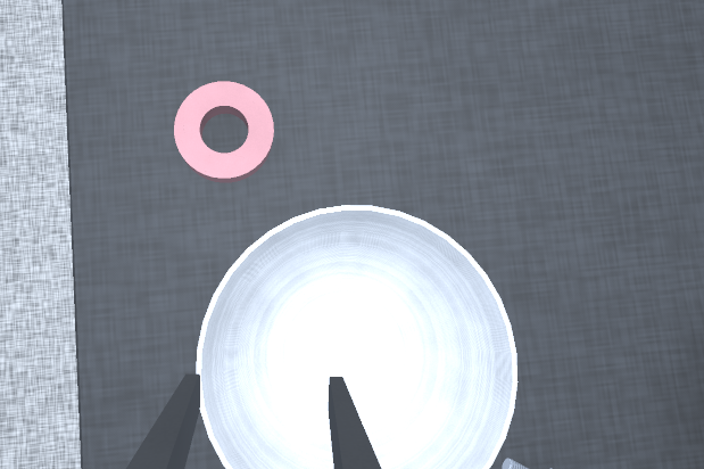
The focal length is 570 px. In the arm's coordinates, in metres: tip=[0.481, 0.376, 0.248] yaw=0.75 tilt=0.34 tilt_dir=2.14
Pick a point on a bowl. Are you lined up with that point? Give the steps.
Bowl: pixel (364, 329)
Spot straight below the gripper: (257, 319)
Error right in the picture ~ 0.071 m
Error up in the picture ~ -0.006 m
Picture right, in the arm's axes = (cos(yaw), sin(yaw)) = (cos(0.75), sin(0.75)) = (0.732, 0.682)
Picture up, in the arm's axes = (-sin(yaw), cos(yaw)) = (-0.682, 0.732)
Move = error right * picture right + error up * picture up = 0.071 * (0.732, 0.682) + (-0.006) * (-0.682, 0.732) = (0.056, 0.044) m
Target = tip + move = (0.481, 0.376) + (0.056, 0.044) = (0.537, 0.420) m
Length of the move = sqrt(0.056**2 + 0.044**2) = 0.071 m
Lined up (within 0.02 m)? 0.071 >= 0.02, so no
